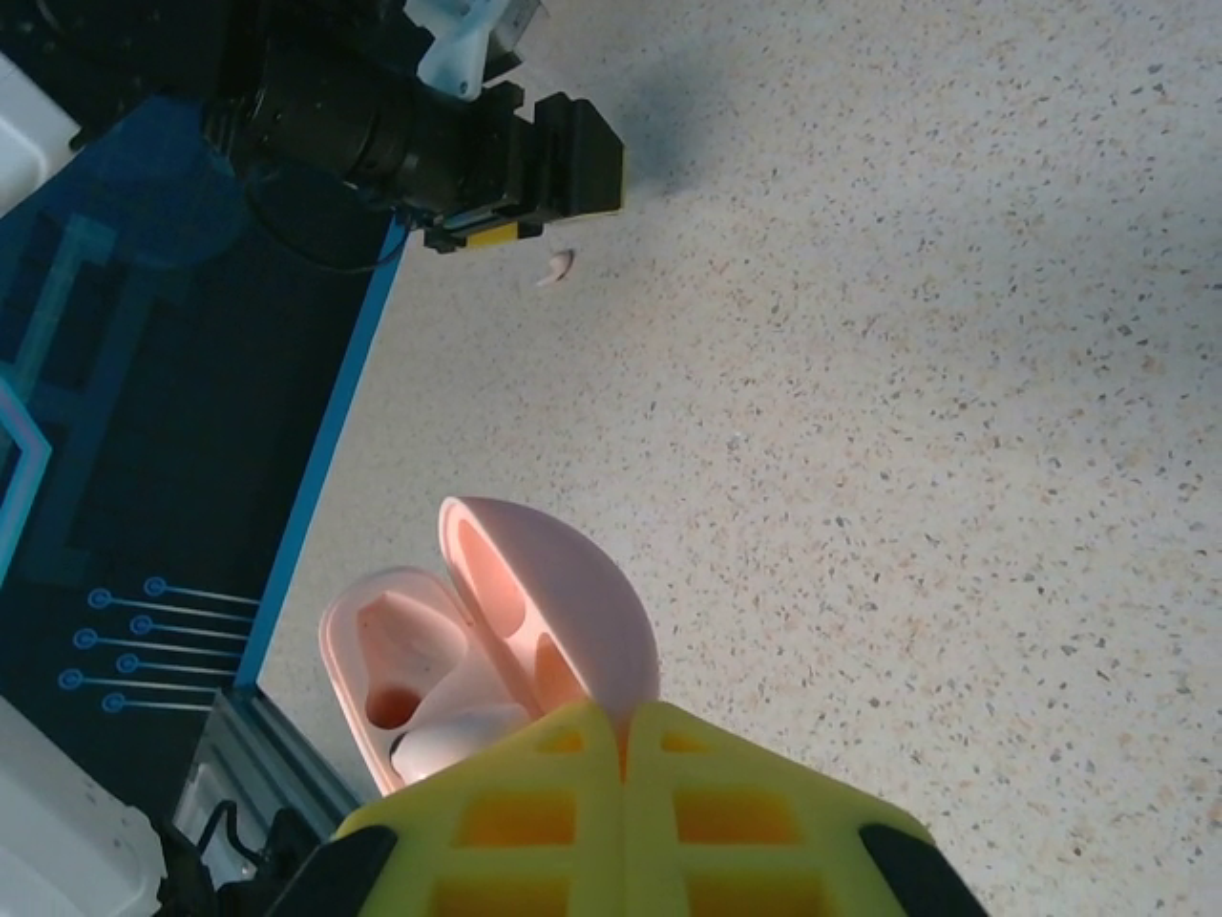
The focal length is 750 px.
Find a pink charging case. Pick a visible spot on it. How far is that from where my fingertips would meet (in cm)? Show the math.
Where the fingertips would meet: pixel (624, 744), depth ≈ 9.3 cm
Pink charging case: pixel (440, 669), depth ≈ 11.3 cm
Ahead = object depth − fingertip depth = 11.3 − 9.3 = 2.0 cm
Right of the fingertips ≈ -2.8 cm
Down from the fingertips ≈ -0.4 cm
Distance = √(ahead² + right² + down²) = √(2.0² + (-2.8)² + (-0.4)²) = 3.5 cm
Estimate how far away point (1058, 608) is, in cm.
25.1
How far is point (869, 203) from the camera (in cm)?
35.2
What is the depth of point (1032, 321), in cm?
28.4
